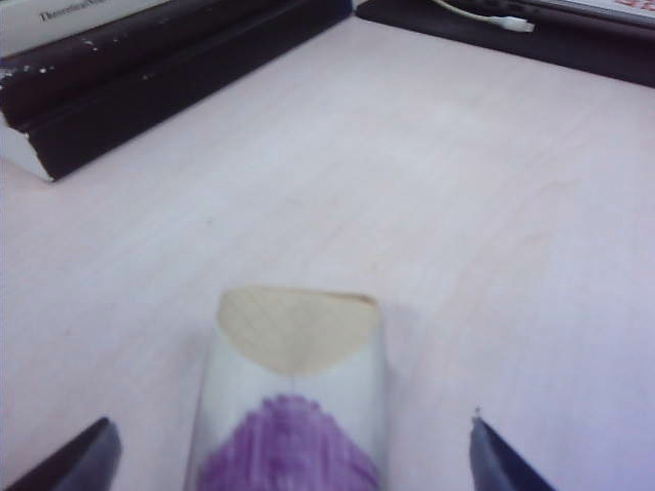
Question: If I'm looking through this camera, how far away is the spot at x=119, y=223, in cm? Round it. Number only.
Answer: 22

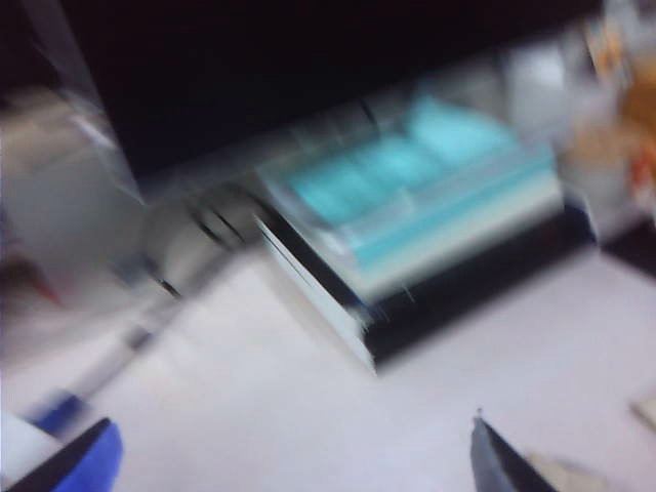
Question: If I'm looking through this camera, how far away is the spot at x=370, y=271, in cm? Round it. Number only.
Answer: 40

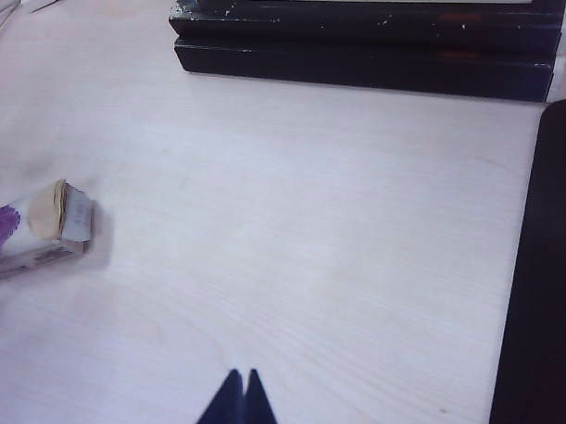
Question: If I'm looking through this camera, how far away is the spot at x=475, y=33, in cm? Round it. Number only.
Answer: 27

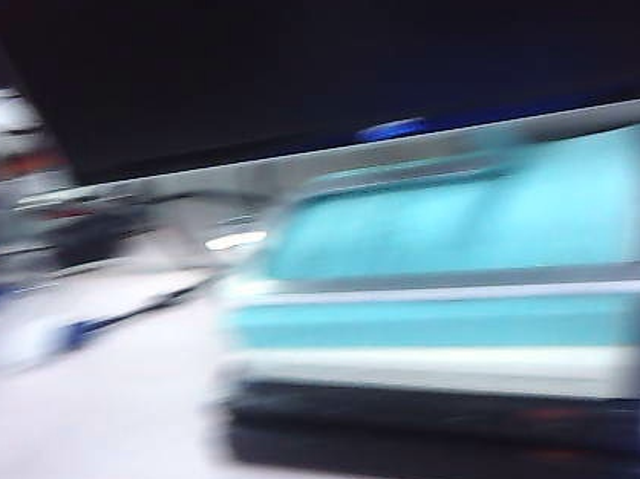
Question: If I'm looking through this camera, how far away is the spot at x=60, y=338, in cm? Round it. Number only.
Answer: 73

